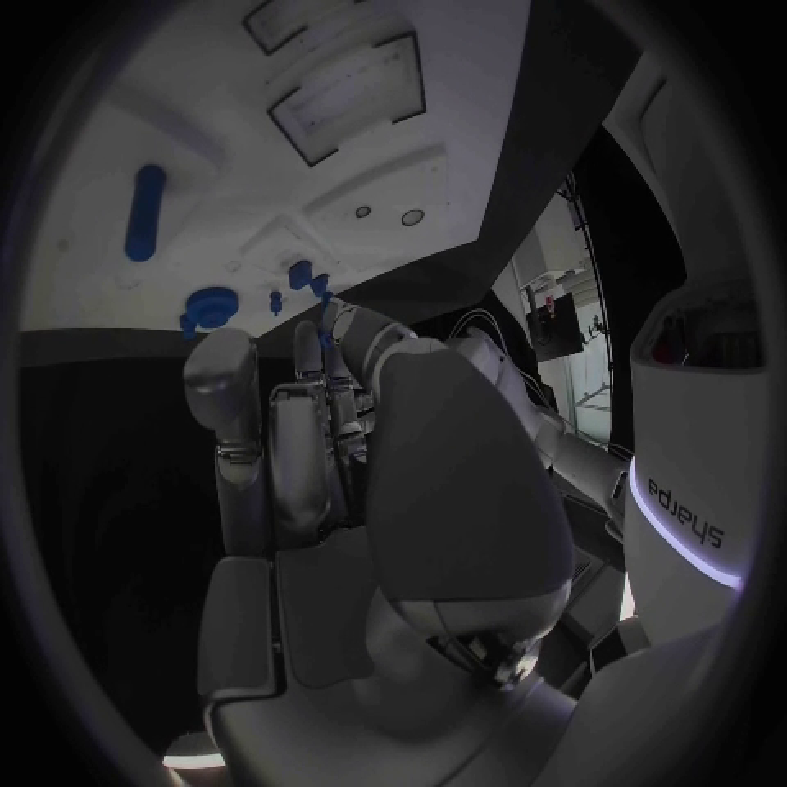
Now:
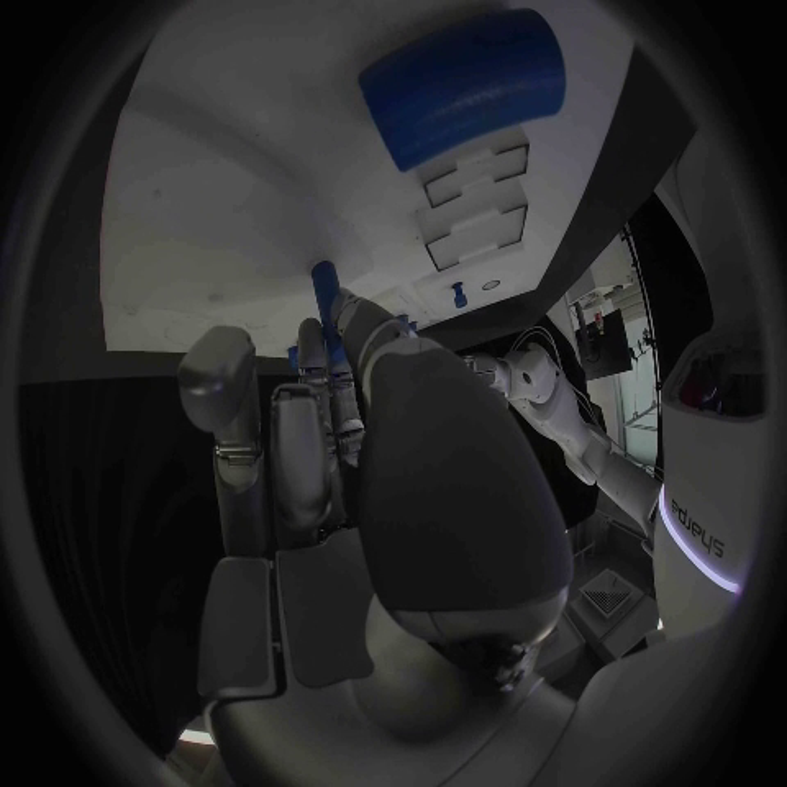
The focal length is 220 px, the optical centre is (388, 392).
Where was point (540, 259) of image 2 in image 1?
[475, 186]
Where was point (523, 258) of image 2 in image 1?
[451, 177]
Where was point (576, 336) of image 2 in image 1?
[527, 319]
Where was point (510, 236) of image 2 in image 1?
[408, 104]
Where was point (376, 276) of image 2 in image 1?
[245, 195]
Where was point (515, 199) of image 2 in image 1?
[397, 29]
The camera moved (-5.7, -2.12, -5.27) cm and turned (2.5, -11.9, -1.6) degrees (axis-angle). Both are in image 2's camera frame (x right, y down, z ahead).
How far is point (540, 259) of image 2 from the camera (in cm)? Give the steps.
In image 1: (475, 186)
Lens distortion: too large to triangulate
Estimated depth: about 19.7 cm
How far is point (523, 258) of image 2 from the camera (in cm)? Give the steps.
In image 1: (451, 177)
Lens distortion: too large to triangulate
Estimated depth: about 18.8 cm
